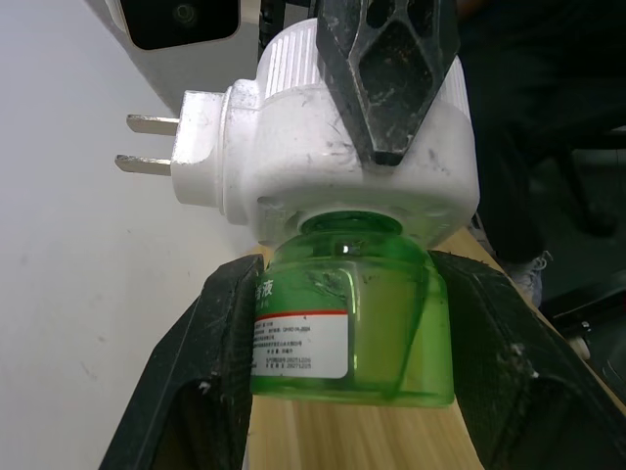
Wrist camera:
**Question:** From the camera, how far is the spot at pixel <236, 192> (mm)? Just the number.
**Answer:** 84

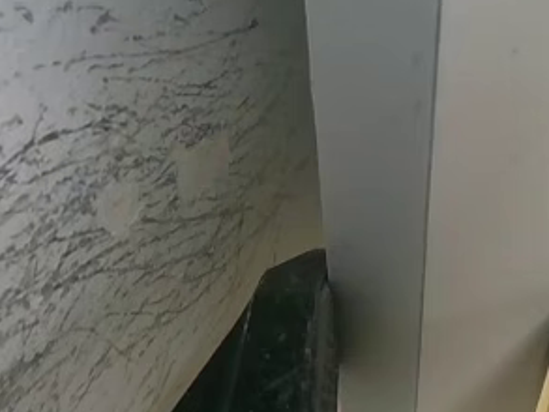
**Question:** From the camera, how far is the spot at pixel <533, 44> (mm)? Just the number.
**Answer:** 61

